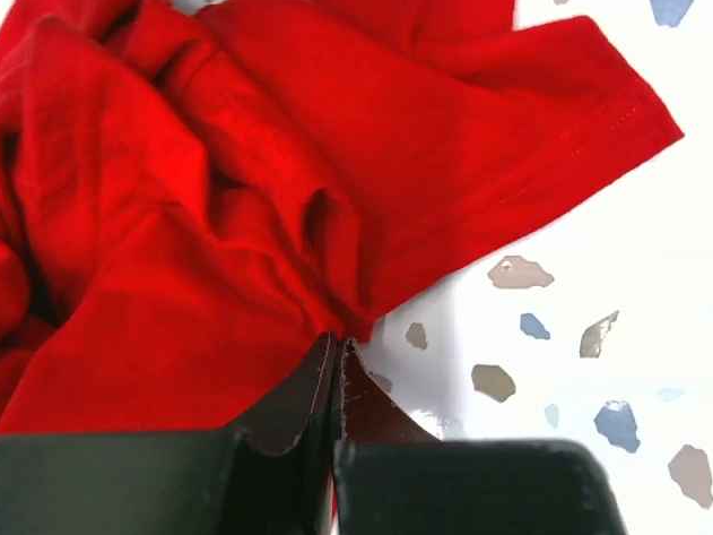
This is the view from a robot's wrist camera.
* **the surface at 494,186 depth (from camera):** 0.14m.
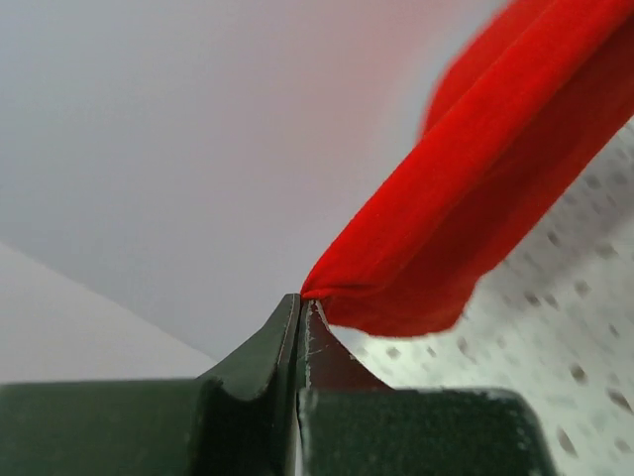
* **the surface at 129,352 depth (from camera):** 0.44m.
